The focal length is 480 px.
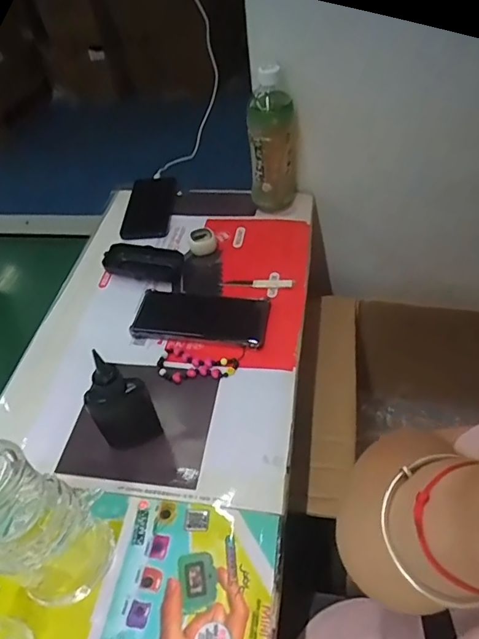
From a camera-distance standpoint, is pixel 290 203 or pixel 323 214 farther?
pixel 323 214

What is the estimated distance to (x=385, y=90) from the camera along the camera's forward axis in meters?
0.452

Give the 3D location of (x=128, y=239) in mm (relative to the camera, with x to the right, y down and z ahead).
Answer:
(-168, -120, 721)

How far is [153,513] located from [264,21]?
59.1 cm

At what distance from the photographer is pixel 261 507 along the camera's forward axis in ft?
1.454

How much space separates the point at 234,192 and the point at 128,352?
353mm

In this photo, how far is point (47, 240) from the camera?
0.831m

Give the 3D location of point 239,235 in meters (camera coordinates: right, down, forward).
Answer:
(0.000, -0.124, 0.704)

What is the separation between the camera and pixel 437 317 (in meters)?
0.768

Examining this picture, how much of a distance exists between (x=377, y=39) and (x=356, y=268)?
67.9 cm

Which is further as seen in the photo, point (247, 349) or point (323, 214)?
point (323, 214)

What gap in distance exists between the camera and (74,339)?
582 mm

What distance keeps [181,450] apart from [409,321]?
46.8 centimetres

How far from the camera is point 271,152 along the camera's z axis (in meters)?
0.680

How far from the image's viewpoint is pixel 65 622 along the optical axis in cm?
39.5

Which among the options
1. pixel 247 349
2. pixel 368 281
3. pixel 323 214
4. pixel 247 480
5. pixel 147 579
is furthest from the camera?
pixel 368 281

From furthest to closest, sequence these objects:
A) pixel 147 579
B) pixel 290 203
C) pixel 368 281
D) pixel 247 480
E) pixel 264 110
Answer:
pixel 368 281 → pixel 290 203 → pixel 264 110 → pixel 247 480 → pixel 147 579

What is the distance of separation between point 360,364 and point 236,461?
49.2cm

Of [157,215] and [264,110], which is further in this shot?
[157,215]

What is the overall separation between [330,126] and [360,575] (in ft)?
1.809

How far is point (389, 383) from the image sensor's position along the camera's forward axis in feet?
3.028

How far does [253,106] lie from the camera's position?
2.068 ft

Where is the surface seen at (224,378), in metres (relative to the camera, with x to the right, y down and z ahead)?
(-0.017, 0.066, 0.541)
